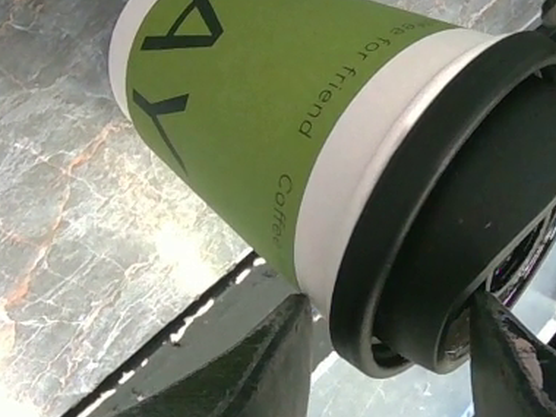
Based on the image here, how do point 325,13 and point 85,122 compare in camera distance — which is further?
point 85,122

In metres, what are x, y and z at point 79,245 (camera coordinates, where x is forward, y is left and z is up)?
(0.224, 0.064, -0.012)

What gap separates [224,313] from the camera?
294 mm

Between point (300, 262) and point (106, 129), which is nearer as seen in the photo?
point (300, 262)

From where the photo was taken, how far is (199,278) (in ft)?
0.89

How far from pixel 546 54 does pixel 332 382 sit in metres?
0.32

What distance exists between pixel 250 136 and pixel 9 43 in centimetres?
7.7

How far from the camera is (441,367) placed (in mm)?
131

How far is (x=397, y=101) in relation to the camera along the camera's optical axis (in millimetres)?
119

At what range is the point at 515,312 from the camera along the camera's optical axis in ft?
2.06

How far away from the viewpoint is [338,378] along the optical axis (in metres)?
0.41

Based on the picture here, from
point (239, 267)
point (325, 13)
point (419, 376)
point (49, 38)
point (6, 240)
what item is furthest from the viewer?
point (419, 376)

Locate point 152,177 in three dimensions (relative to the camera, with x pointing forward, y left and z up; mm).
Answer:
(230, 42, 11)

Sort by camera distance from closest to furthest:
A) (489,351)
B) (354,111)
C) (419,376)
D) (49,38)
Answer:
(489,351) < (354,111) < (49,38) < (419,376)

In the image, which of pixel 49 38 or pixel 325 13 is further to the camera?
pixel 49 38

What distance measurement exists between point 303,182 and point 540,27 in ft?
1.00

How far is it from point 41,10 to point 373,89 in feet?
0.33

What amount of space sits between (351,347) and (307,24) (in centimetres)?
7.3

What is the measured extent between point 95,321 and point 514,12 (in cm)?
26.5

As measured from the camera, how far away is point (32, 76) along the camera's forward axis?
185 millimetres

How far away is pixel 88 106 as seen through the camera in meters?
0.20

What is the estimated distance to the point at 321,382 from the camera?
390 millimetres

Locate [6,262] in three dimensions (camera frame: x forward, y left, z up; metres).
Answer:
(0.209, 0.080, -0.017)
